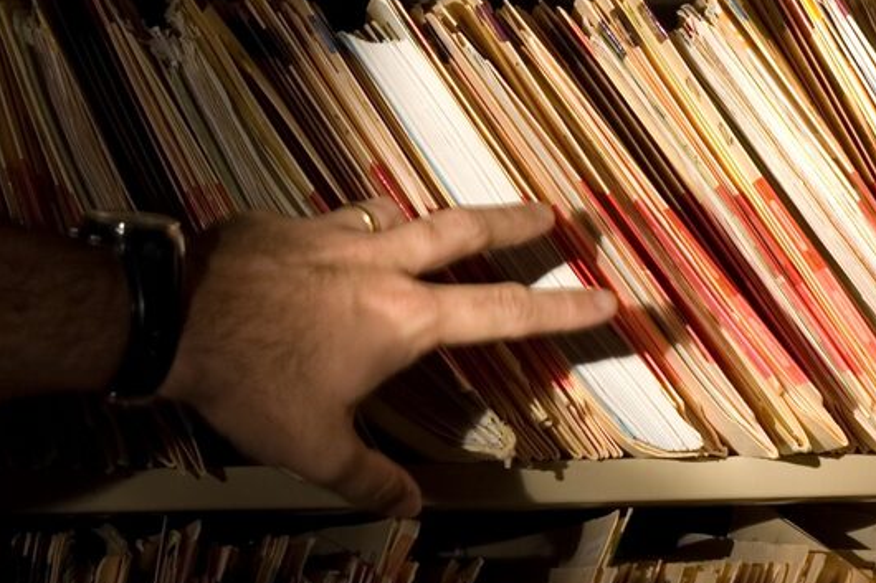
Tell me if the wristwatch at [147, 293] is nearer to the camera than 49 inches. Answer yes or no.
yes
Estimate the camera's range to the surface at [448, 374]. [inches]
~23.9 inches
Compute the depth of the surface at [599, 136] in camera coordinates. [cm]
~61.6 centimetres
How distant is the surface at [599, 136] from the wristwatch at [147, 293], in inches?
~7.3 inches
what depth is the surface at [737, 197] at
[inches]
~24.5 inches
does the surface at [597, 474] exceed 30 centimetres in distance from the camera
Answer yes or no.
yes
